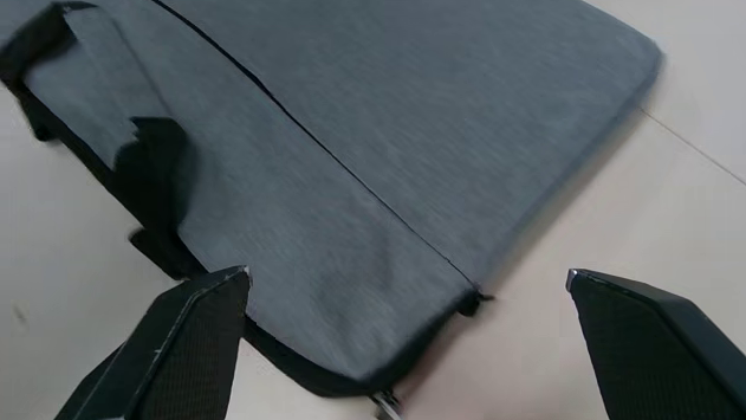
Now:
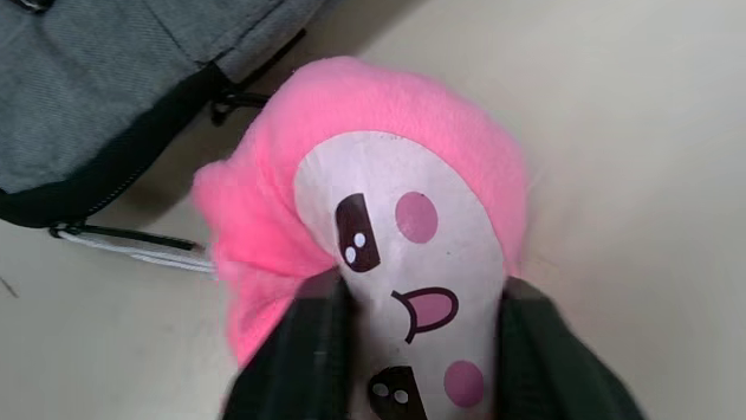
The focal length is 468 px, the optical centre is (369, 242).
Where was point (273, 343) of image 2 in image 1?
on the gripper
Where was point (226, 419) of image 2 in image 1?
on the gripper
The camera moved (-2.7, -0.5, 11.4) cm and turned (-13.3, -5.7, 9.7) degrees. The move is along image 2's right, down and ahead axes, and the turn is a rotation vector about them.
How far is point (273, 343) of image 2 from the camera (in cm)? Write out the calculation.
In image 1: it moves with the camera, so can't triangulate
Depth by eye ≈ 6.9 cm
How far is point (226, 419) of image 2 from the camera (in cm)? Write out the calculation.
In image 1: it moves with the camera, so can't triangulate
Depth by eye ≈ 6.0 cm
